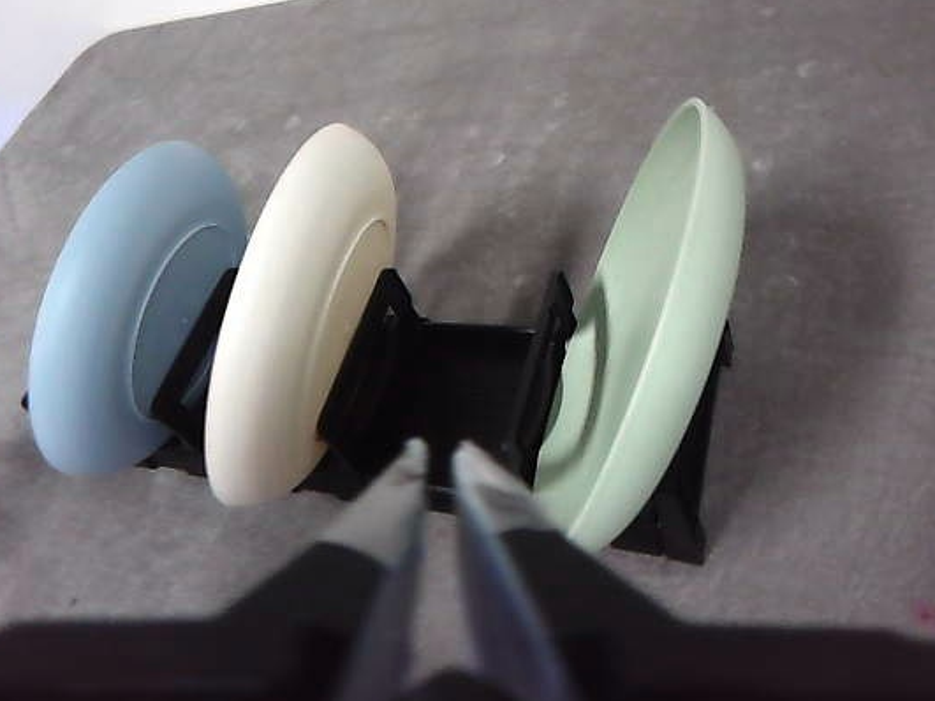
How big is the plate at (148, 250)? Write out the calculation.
Physical size ~ 18.6 cm
Opposite edges: (63, 471), (194, 146)
Apparent size = sqrt((194 - 63)**2 + (471 - 146)**2) = 350 px
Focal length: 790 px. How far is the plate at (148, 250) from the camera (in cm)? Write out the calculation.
Distance = focal length * physical size / apparent size = 790 * 18.6 / 350 = 42.0 cm
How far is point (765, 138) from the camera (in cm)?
48.9
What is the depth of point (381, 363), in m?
0.466
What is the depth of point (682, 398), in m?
0.251
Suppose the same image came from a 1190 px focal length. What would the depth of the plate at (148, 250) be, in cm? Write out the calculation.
Distance = focal length * physical size / apparent size = 1190 * 18.6 / 350 = 63.2 cm
